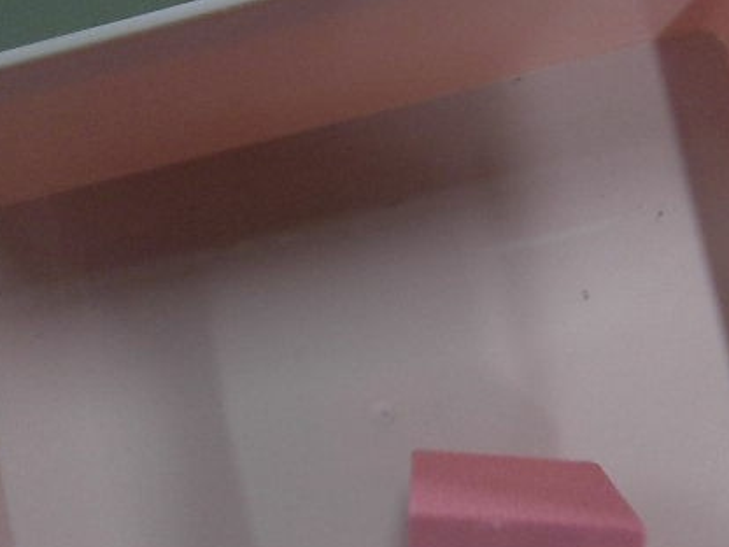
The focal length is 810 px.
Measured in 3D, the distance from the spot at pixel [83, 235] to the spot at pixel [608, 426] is 0.213 m.
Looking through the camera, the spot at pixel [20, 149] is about 0.285 m away.
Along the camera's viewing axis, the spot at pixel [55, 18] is 0.336 m out.
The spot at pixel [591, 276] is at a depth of 0.289 m.
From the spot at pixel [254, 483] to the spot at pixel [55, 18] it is 0.200 m.
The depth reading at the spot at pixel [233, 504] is 0.308 m.
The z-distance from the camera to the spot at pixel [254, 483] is 0.307 m.
